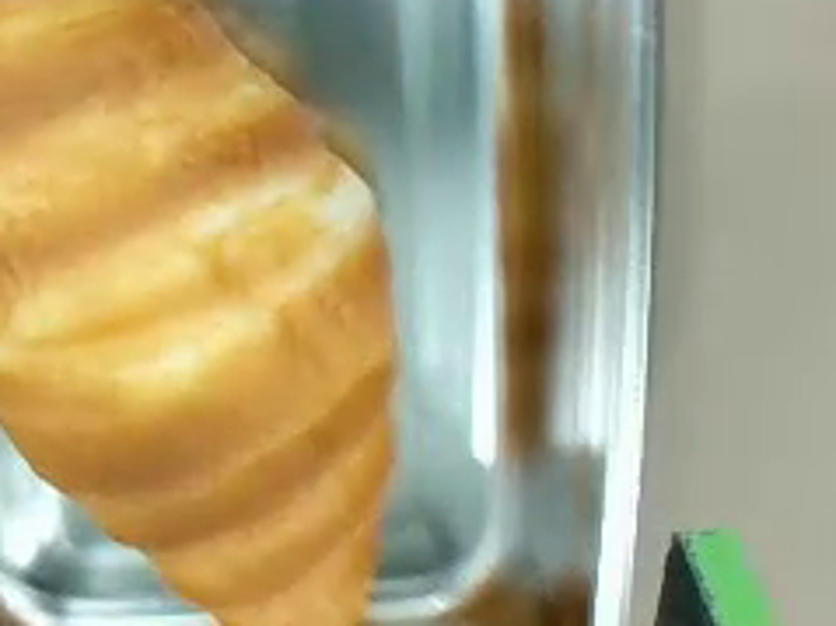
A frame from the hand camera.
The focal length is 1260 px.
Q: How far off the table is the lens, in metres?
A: 0.209 meters
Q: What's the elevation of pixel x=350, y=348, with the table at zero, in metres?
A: 0.036 meters
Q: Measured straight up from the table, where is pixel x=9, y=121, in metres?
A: 0.037 meters
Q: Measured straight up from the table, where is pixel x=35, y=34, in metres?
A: 0.032 meters
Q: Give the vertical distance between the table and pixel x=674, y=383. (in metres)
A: 0.000 meters
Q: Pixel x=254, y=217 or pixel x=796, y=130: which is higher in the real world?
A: pixel x=254, y=217
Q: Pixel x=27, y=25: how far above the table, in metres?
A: 0.031 meters
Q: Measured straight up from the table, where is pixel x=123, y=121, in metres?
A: 0.037 meters
